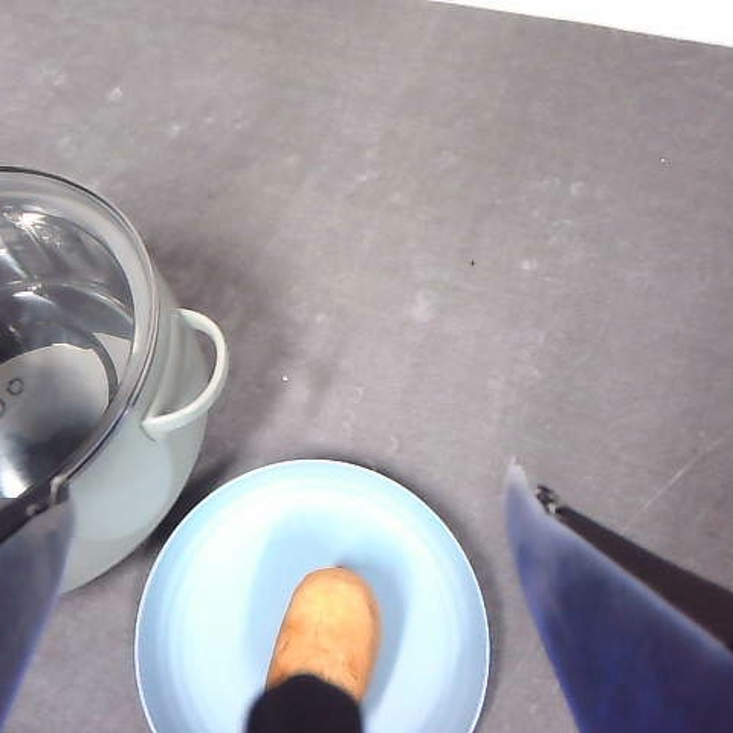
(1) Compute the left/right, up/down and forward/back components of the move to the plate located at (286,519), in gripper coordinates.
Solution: left 0.4cm, down 17.7cm, forward 25.4cm
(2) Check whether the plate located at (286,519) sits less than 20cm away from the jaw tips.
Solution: no
